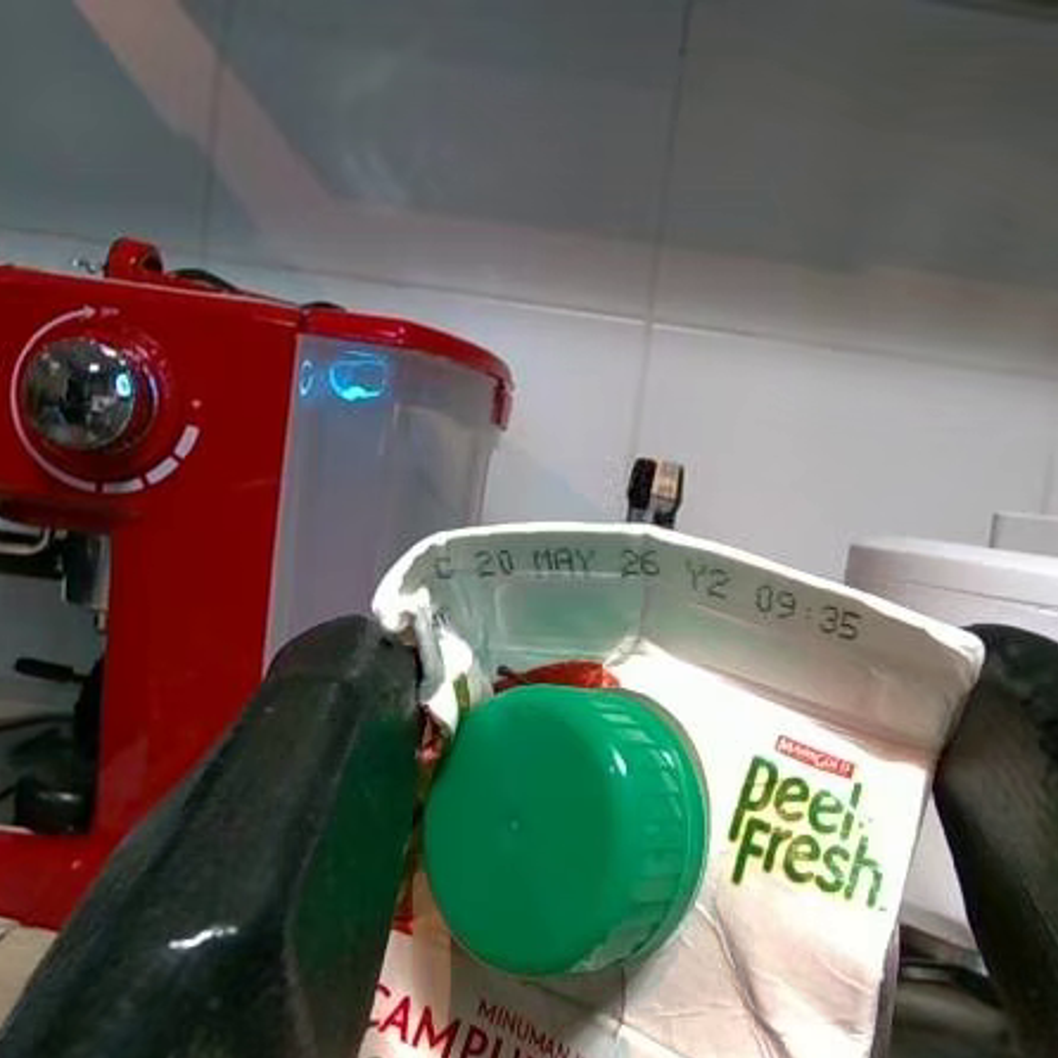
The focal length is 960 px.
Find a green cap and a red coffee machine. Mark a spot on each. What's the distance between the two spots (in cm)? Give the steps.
Green cap: at (568, 800), depth: about 8.4 cm
Red coffee machine: at (219, 456), depth: about 38.9 cm
Difference in the image plane: about 16.6 cm
Depth difference = 38.9 - 8.4 = 30.5 cm
Straight-line distance = sqrt(difference in the image plane^2 + depth difference^2) = sqrt(16.6^2 + 30.5^2) = 34.7 cm
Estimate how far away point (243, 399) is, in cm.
38.7
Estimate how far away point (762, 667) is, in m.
0.10
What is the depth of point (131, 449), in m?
0.38
